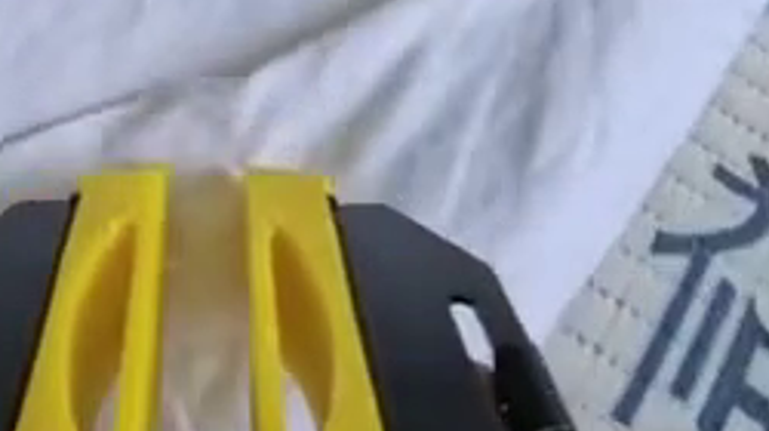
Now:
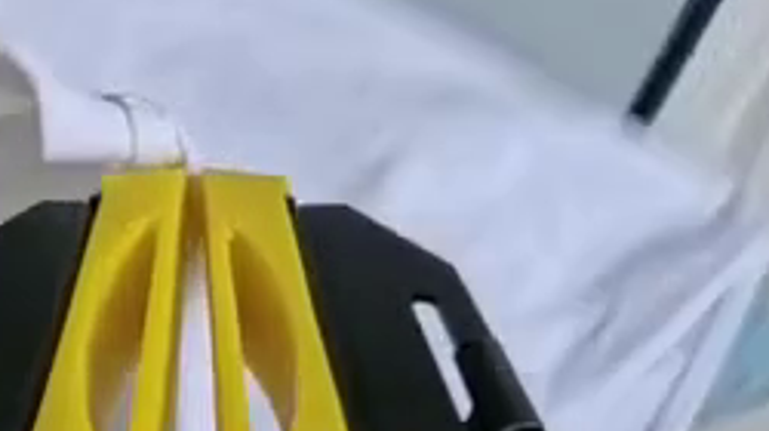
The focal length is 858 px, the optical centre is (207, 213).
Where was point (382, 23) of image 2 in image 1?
out of view
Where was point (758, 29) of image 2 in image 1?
out of view
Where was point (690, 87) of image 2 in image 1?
out of view
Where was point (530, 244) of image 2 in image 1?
out of view
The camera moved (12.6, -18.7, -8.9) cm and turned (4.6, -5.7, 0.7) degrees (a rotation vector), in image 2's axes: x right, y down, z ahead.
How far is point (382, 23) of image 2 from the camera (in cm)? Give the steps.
Match in image 1: out of view, so can't triangulate
Estimated depth ~ 45.9 cm
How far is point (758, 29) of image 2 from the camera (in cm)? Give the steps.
Match in image 1: out of view, so can't triangulate
Estimated depth ~ 45.8 cm
